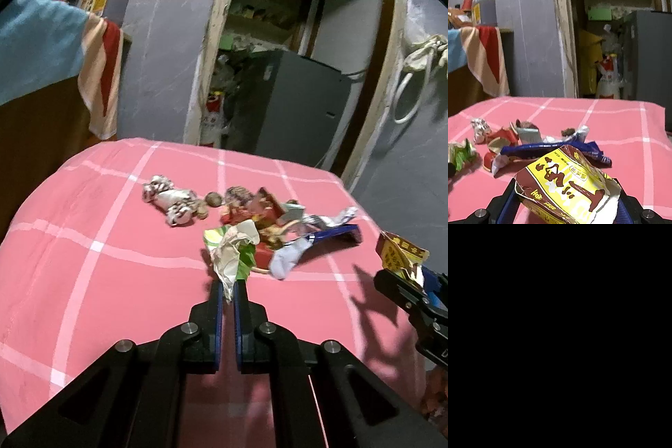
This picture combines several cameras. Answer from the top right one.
Question: What depth would a depth sensor at the camera report for the yellow packet seen at 569,195?
Answer: Approximately 9.0 cm.

Question: The spot at pixel 610,135 or the spot at pixel 510,215, farther from camera?
Answer: The spot at pixel 610,135.

Question: quick check: the spot at pixel 576,61 or the spot at pixel 604,28 closer to cam?
Answer: The spot at pixel 576,61.

Question: Could you check which is nearer to the camera, the spot at pixel 524,136 or the spot at pixel 667,30?
Answer: The spot at pixel 524,136.

Question: How far off is the spot at pixel 478,91 from whoever took this picture?
Answer: Approximately 48.9 cm.

